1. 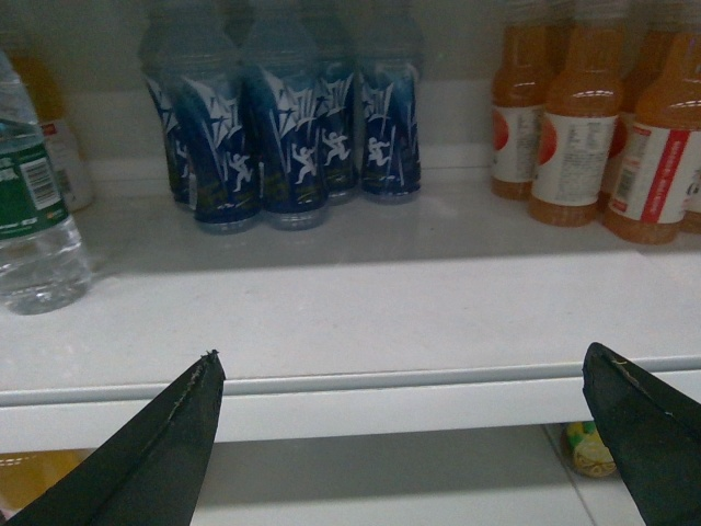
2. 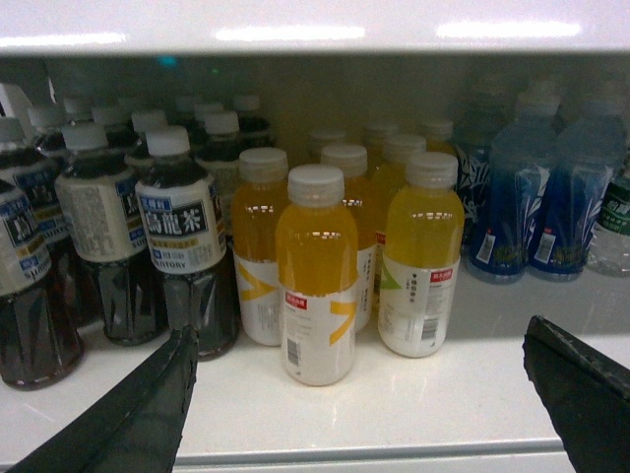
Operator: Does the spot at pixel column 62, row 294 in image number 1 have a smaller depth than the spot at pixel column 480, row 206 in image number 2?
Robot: Yes.
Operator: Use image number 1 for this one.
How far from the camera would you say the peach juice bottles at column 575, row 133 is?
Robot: Approximately 39 cm.
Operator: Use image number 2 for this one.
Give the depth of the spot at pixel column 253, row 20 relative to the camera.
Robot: Approximately 15 cm.
